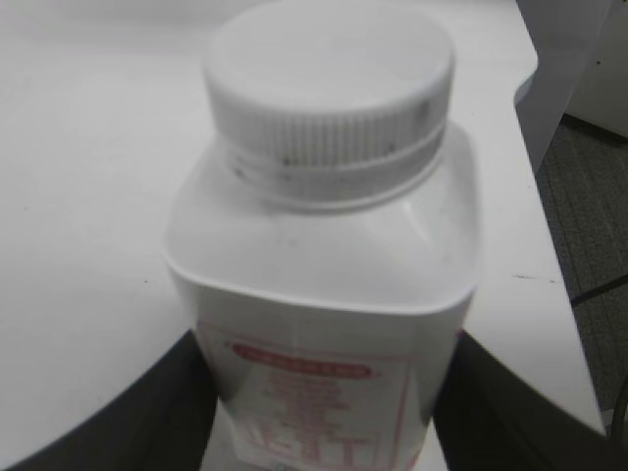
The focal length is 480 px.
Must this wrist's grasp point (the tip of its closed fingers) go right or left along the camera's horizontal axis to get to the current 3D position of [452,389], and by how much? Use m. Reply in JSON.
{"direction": "right", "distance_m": 0.027}

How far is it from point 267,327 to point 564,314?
13.7 centimetres

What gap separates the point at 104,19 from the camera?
329 millimetres

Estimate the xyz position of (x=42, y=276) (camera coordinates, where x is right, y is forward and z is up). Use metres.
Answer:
(-0.103, 0.184, -0.021)

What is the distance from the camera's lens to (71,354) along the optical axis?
0.163 m

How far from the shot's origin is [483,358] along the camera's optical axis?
9.9 cm

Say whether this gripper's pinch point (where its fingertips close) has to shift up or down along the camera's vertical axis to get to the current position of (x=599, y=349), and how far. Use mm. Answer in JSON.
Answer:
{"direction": "down", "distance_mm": 177}

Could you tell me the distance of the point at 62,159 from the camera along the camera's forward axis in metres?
0.230

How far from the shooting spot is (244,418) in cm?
11.1

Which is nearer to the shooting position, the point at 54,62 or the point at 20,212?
the point at 20,212

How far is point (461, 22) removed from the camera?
32.8cm

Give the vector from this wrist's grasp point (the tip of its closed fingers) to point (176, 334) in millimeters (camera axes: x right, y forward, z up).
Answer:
(-50, 48, -4)

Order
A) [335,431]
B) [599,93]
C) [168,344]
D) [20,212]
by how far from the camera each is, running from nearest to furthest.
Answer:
[335,431] < [168,344] < [20,212] < [599,93]

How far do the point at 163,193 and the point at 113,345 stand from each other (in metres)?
0.074

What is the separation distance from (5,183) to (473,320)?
0.207 meters

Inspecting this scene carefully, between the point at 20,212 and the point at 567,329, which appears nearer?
the point at 567,329

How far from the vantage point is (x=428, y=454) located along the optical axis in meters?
0.144

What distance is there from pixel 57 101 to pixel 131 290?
0.463 feet

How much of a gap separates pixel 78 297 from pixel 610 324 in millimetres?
887

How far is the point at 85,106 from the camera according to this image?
0.260 m

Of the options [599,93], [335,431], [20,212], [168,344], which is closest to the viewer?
[335,431]

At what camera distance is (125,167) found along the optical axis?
22.7 cm

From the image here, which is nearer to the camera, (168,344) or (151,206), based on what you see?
(168,344)

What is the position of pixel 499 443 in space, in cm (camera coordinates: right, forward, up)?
(3.1, 8.1, -3.7)

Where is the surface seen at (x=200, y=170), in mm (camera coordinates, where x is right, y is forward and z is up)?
(-52, 220, 22)

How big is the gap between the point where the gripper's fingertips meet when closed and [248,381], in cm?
2.8

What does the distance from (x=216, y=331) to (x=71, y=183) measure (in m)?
0.163
